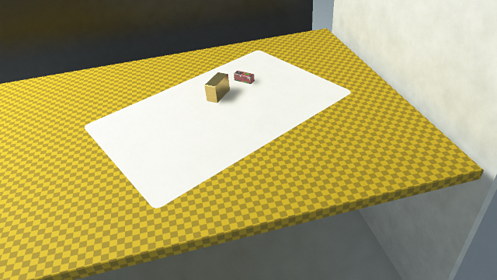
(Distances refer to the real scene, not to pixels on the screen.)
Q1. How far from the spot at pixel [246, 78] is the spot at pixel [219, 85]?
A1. about 4 in

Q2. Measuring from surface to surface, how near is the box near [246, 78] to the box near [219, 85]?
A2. about 2 in

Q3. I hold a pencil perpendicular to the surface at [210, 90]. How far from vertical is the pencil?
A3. about 89 degrees

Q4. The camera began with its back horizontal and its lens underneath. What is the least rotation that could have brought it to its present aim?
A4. about 52 degrees

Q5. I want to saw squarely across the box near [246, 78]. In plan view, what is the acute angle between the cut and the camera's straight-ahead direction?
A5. about 31 degrees

